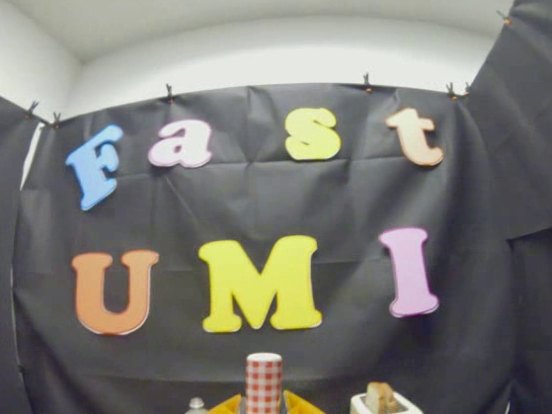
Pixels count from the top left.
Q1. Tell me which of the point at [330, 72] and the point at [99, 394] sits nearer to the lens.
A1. point at [99, 394]

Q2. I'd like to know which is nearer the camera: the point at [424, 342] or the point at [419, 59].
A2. point at [424, 342]

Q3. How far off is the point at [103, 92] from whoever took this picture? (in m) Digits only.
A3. 1.3

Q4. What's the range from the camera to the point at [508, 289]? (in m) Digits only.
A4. 0.9

